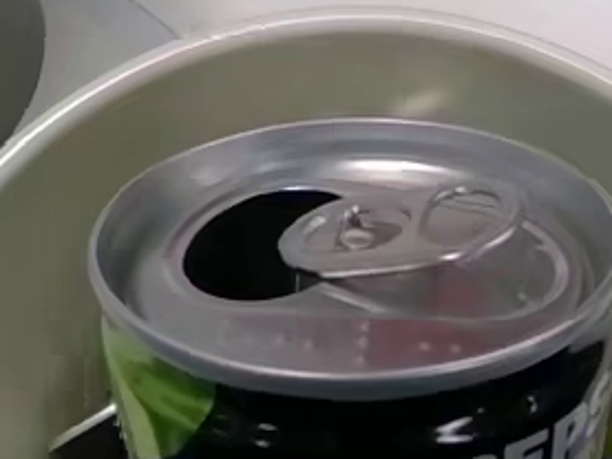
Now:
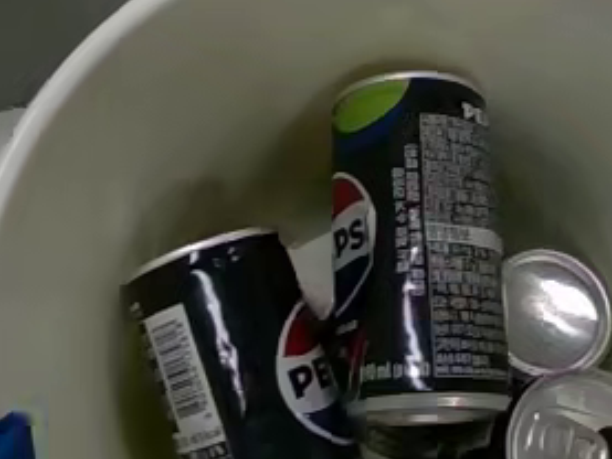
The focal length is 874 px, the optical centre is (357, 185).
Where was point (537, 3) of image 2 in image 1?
[461, 88]
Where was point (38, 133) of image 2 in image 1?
out of view
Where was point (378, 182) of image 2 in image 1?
moved
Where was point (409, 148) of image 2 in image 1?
moved
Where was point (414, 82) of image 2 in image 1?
moved
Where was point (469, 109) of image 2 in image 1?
moved
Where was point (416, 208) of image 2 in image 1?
moved
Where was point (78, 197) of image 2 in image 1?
out of view
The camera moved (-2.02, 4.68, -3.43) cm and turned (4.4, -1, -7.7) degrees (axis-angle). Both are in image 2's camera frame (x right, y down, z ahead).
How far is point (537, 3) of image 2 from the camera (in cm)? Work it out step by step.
In image 1: (461, 88)
Lens distortion: small
With the camera's turn undone = (461, 88) rotated by (-4.4, 1, 7.7) degrees = (483, 171)
Parallax in y = 171 - 3 = 168 px
Pixels from centre = 171 - 185 = -14 px
Depth = (focal length * move down - pixels from centre * move ahead) / parallax = (874 * 4.68 - (-14) * (-3.43)) / 168 = (4090.32 - 48.02) / 168 = 4042.3 / 168 = 24.1 cm
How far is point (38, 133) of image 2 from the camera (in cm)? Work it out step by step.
In image 1: out of view, so can't triangulate
Depth by eye ≈ 20.6 cm
